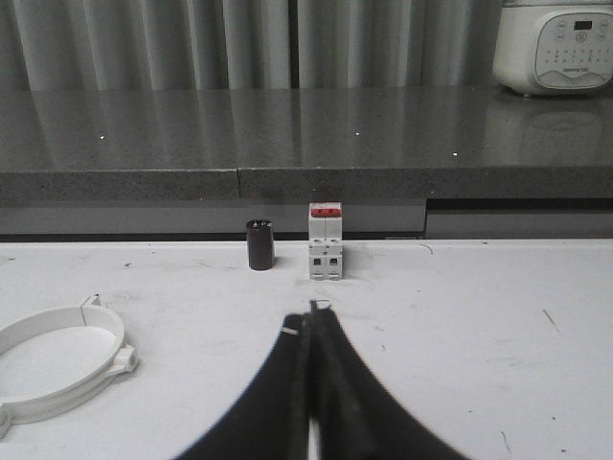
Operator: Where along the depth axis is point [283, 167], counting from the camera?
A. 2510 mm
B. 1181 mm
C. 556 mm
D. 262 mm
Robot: C.
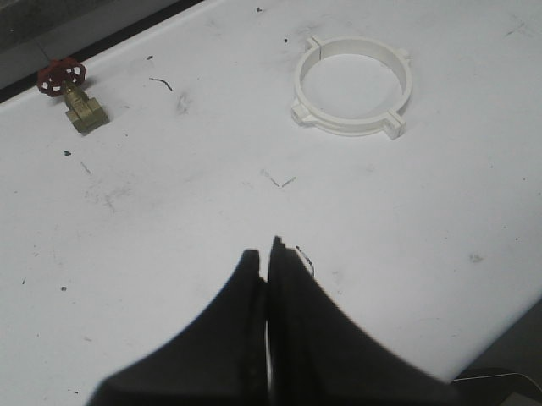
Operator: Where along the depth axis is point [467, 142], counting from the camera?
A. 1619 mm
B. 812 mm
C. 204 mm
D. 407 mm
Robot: D.
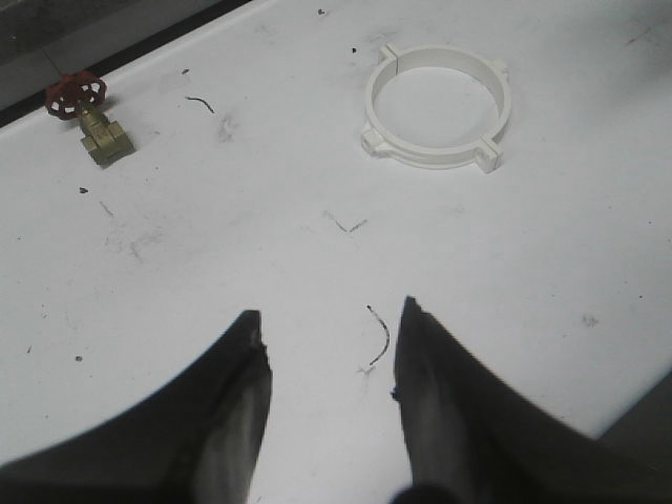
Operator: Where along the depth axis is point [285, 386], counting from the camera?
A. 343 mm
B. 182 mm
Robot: A.
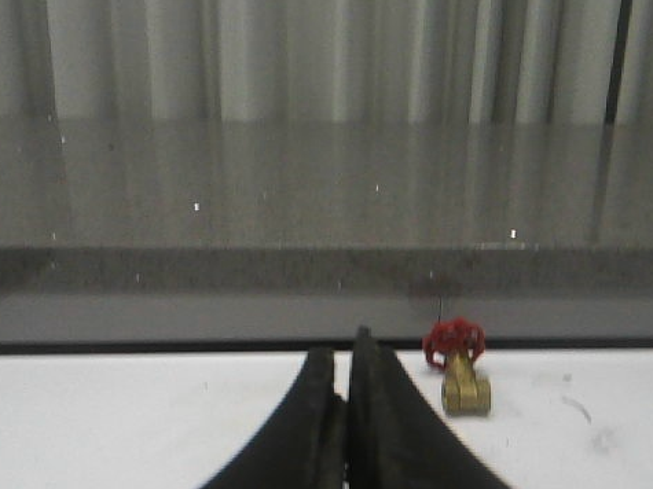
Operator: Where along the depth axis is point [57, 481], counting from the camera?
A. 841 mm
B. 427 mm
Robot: B.
